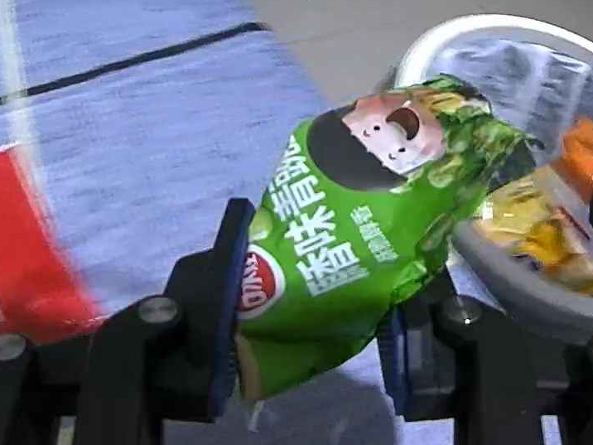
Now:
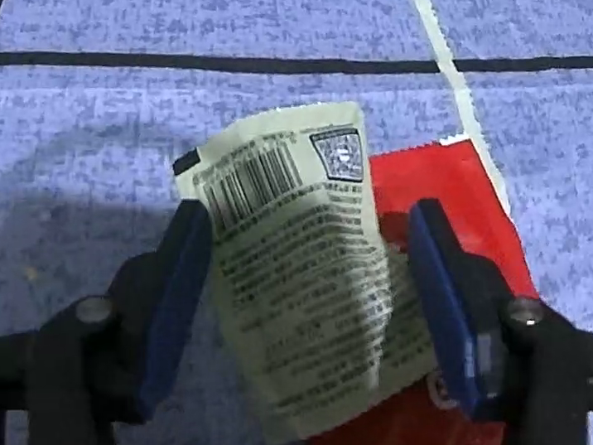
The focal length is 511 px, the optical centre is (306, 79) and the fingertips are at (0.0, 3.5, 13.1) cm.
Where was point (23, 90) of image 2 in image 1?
out of view
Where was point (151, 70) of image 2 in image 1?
out of view
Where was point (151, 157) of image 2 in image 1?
out of view
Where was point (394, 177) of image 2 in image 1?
out of view
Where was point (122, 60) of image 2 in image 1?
out of view
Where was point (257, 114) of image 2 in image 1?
out of view
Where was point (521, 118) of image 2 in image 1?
[68, 119]
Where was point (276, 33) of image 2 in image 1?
out of view
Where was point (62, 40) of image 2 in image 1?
out of view
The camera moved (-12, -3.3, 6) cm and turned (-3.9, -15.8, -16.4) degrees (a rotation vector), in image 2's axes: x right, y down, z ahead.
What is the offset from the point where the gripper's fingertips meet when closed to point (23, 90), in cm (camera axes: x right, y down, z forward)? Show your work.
Match in image 1: out of view, so can't triangulate
Depth by eye ≈ 14.1 cm
Right of the camera ≈ -8.8 cm
Down from the camera ≈ 0.4 cm
Offset = (right, down, depth) - fingertips = (-8.8, 0.4, 14.1) - (0.0, 3.5, 13.1) = (-8.8, -3.1, 1.0) cm
Between the fingers? no
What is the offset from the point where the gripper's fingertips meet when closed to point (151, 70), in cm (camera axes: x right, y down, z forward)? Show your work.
Match in image 1: out of view, so can't triangulate
Depth by eye ≈ 15.5 cm
Right of the camera ≈ -4.9 cm
Down from the camera ≈ -0.3 cm
Offset = (right, down, depth) - fingertips = (-4.9, -0.3, 15.5) - (0.0, 3.5, 13.1) = (-4.9, -3.8, 2.4) cm
Between the fingers? no
